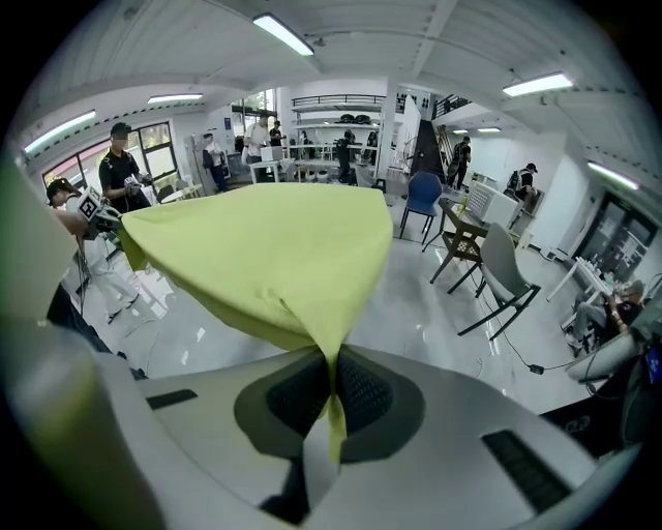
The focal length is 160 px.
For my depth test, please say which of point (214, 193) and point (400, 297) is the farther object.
point (214, 193)

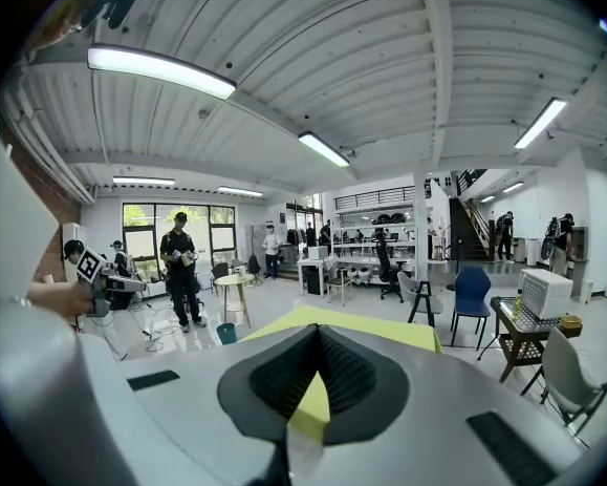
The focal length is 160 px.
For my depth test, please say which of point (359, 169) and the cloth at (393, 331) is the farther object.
point (359, 169)

